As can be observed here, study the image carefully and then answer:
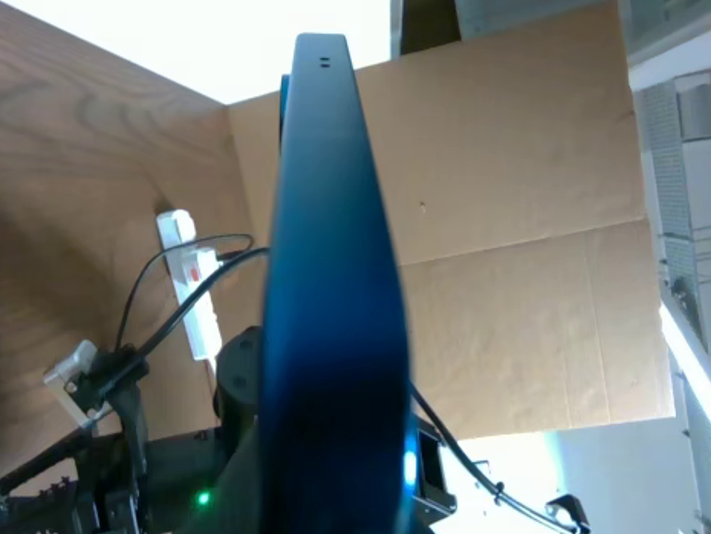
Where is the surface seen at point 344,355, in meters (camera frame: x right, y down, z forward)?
(-0.001, 0.010, 0.057)

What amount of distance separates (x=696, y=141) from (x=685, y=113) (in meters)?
0.32

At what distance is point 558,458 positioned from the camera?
340.2 cm

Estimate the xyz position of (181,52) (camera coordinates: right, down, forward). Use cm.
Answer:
(-24.6, -30.2, 67.8)

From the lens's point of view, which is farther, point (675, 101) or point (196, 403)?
point (675, 101)

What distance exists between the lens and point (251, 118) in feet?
3.40

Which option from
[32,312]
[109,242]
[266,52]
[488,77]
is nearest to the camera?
[32,312]

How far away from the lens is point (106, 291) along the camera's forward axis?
1.628ft

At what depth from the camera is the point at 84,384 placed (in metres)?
0.26

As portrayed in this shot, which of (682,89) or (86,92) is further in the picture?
(682,89)

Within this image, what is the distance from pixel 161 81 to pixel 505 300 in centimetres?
75.6

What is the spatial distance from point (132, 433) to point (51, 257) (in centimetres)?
22.6

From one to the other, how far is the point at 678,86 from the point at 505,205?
272.2 cm

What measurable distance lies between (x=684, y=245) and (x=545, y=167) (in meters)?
2.49

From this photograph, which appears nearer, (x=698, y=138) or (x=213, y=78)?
(x=213, y=78)

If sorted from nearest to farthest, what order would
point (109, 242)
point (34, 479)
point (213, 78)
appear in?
point (34, 479), point (109, 242), point (213, 78)

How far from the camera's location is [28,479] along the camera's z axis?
0.978ft

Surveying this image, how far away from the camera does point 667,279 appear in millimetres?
3157

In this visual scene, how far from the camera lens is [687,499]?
3422mm

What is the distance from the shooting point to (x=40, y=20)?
1.550ft

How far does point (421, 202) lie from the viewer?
101.1cm

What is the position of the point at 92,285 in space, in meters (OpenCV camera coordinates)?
(-0.264, 0.018, 0.477)

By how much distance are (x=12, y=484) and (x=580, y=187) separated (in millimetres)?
984
